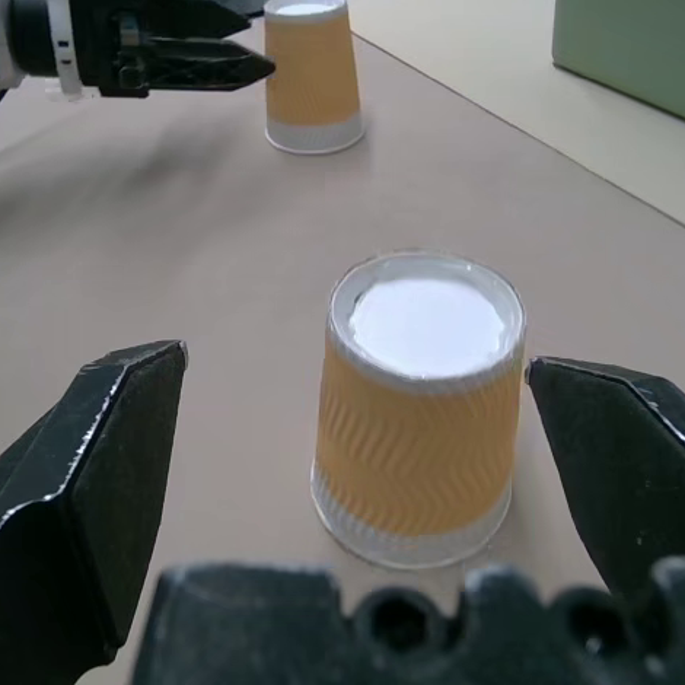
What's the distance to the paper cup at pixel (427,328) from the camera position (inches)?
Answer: 6.1
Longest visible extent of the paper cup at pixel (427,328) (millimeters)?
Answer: 99
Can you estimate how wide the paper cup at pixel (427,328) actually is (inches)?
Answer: 2.2
